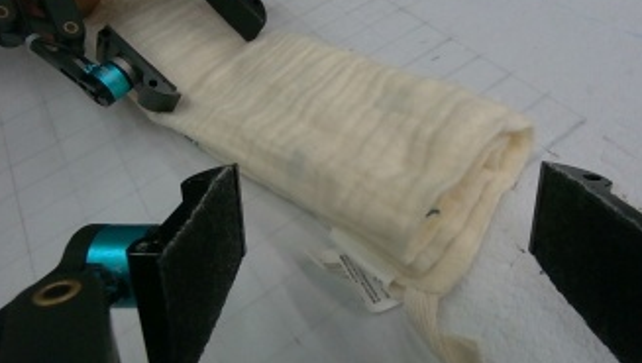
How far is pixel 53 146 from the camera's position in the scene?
0.22m

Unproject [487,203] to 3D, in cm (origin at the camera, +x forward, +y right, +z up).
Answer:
(15.0, 6.0, -0.8)

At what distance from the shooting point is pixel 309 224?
0.535ft

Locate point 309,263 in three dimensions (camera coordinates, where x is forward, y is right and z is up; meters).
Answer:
(0.153, -0.004, -0.029)

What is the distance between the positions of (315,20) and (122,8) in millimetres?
110

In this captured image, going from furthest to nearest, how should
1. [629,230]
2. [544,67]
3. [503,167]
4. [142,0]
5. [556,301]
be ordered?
[142,0] > [544,67] > [503,167] > [556,301] > [629,230]

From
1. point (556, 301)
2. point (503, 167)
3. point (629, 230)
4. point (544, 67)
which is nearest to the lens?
point (629, 230)

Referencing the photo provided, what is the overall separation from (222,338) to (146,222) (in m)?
0.06

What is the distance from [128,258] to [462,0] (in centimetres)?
22.5

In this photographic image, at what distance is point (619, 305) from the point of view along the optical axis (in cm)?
7.1

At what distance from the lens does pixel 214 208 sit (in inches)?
3.44

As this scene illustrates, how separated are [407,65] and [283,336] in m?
0.14

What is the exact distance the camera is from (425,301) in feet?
0.45

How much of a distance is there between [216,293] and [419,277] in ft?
0.24

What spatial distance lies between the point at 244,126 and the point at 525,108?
4.66 inches

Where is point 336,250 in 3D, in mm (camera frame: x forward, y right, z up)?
(154, 6, -25)

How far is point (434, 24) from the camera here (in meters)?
0.22

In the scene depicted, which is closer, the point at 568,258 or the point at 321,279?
the point at 568,258

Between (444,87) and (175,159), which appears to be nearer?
(444,87)

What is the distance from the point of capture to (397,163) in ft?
0.47

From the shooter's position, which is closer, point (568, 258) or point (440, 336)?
point (568, 258)

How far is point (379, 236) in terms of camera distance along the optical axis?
0.452 ft

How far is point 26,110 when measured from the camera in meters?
0.24
